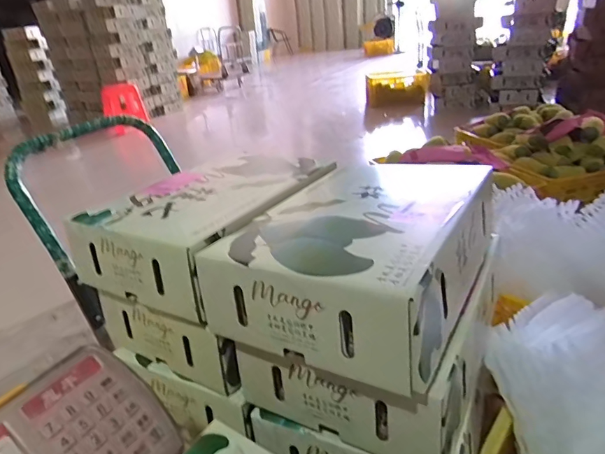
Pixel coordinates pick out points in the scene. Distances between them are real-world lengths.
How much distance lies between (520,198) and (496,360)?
1.978 ft

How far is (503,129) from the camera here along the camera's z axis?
188.8 centimetres

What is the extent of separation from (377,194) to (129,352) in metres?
0.506

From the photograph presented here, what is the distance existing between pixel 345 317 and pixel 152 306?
33.2 centimetres

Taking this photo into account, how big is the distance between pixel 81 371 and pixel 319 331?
0.267m

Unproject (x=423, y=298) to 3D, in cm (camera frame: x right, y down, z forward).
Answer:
(11.7, 6.9, 40.6)

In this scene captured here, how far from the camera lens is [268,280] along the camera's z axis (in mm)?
474

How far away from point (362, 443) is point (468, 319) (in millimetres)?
211

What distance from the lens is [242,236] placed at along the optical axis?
0.561 meters

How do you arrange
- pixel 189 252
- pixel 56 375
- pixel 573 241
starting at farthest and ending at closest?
pixel 573 241, pixel 189 252, pixel 56 375

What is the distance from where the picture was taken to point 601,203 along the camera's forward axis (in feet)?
3.109

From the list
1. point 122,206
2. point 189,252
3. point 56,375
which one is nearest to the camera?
point 56,375

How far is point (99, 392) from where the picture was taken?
455mm

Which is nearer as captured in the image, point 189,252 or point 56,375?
point 56,375

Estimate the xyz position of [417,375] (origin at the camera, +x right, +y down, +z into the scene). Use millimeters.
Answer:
(114, 146, 415)

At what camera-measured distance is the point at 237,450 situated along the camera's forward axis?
0.440m

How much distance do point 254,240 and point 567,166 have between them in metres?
1.320

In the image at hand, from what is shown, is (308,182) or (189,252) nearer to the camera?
(189,252)

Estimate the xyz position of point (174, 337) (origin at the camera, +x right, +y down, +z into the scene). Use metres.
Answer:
(-0.196, 0.169, 0.639)

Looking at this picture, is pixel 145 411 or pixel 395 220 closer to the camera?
pixel 145 411

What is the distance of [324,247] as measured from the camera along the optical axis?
504 mm

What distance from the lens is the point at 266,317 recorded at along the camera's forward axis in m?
0.495

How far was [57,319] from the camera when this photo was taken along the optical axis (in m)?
1.494
